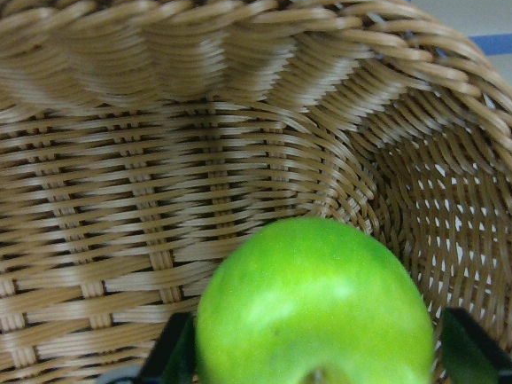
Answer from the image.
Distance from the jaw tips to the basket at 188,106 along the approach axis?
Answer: ~2.1 cm.
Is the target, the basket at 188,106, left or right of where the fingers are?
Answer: Left.
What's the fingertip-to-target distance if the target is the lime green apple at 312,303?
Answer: ~3.5 cm.
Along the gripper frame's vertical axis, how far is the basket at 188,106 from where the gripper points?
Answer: 8.3 cm up.
